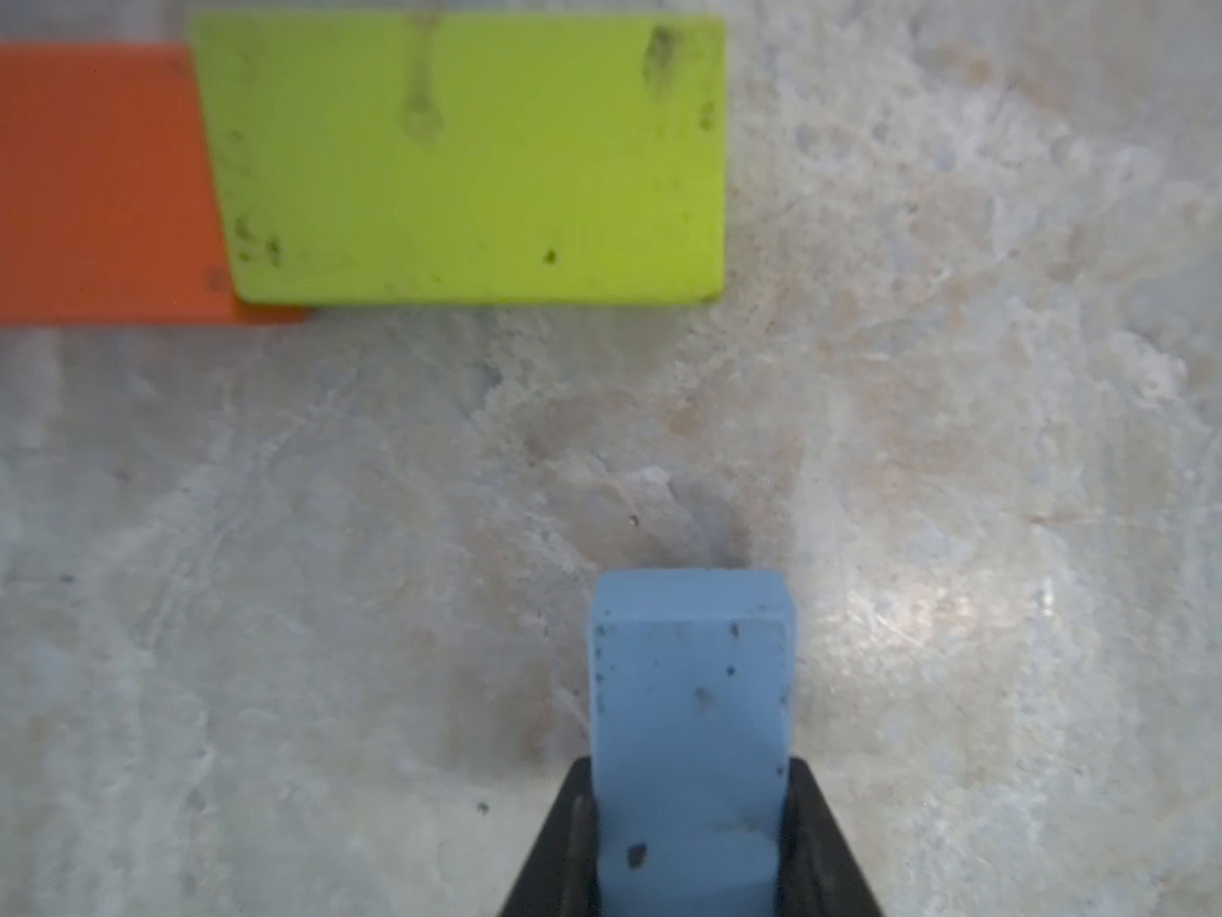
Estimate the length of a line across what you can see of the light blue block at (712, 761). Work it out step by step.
True size ≈ 2.8 cm
Edge pixels: (592, 761), (787, 761)
Size in pixels = 787 − 592 = 195 px
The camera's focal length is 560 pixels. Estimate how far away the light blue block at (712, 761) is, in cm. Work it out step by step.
Depth = focal length × true size ÷ size in pixels = 560 × 2.8 ÷ 195 = 8.0 cm
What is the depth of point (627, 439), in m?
0.09
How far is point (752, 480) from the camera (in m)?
0.09
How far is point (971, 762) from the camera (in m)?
0.11
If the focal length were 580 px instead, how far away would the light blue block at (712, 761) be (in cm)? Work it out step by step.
Depth = focal length × true size ÷ size in pixels = 580 × 2.8 ÷ 195 = 8.3 cm
